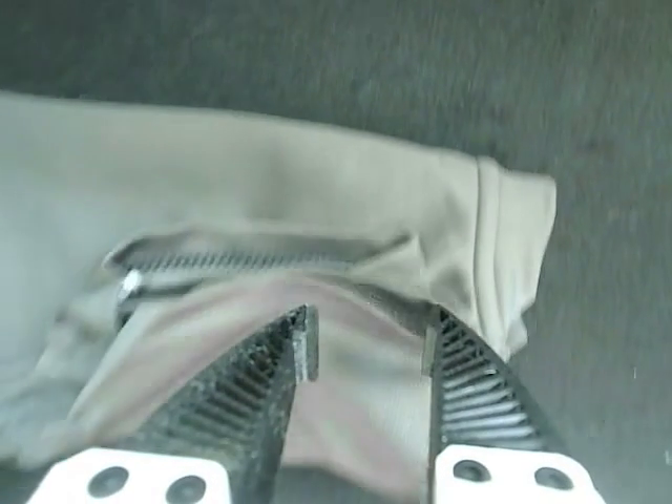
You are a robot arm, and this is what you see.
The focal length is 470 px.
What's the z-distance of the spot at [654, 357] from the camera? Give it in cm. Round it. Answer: 19 centimetres.
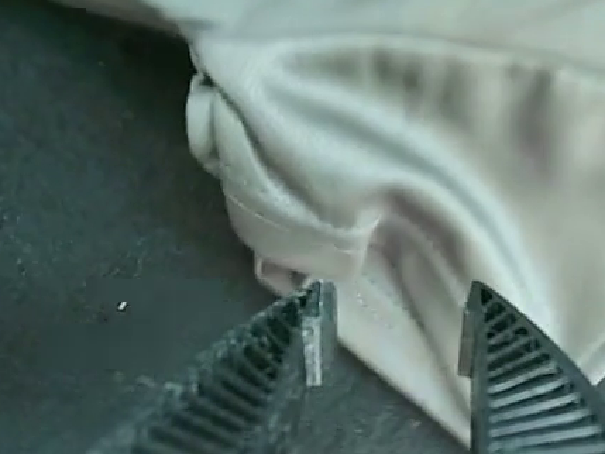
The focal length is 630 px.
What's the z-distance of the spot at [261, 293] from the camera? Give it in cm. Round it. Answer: 17 centimetres.
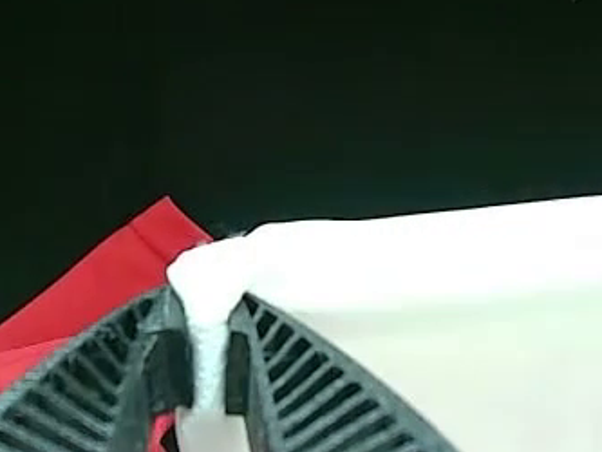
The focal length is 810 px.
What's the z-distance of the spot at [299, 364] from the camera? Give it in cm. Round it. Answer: 11 centimetres.
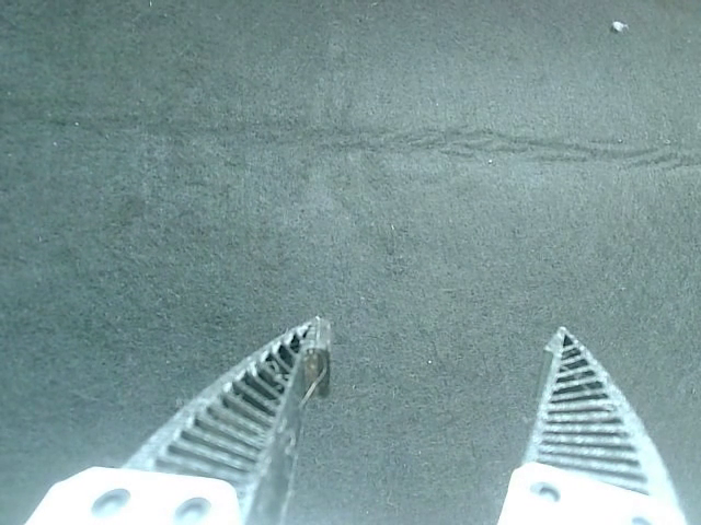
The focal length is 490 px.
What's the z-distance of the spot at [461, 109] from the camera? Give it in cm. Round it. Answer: 25 centimetres.
